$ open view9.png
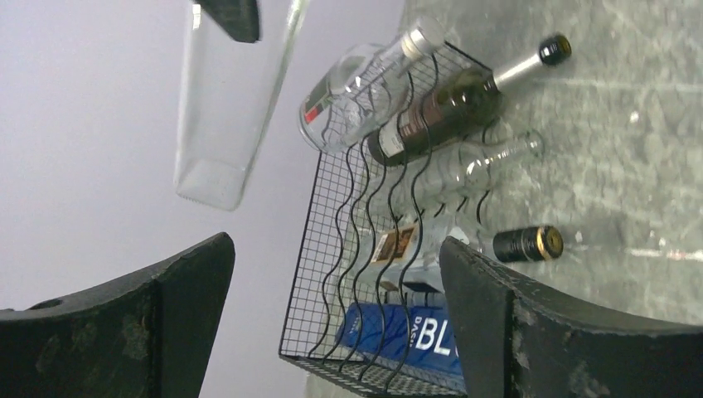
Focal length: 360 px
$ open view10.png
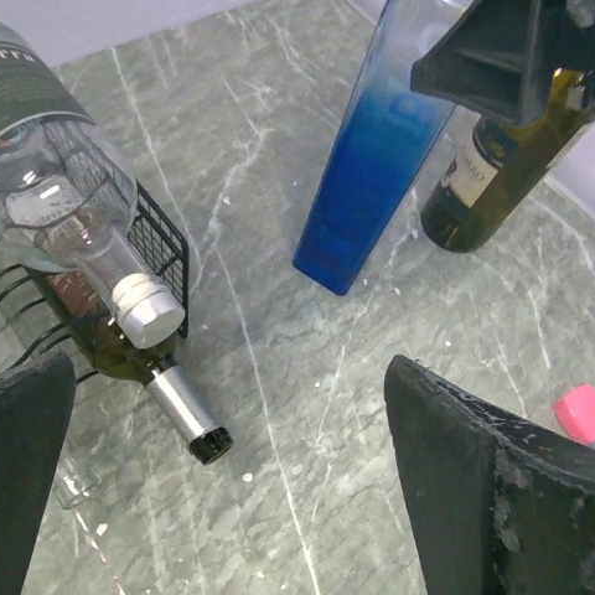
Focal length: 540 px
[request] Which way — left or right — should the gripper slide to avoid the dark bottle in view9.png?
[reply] left
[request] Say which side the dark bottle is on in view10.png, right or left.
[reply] left
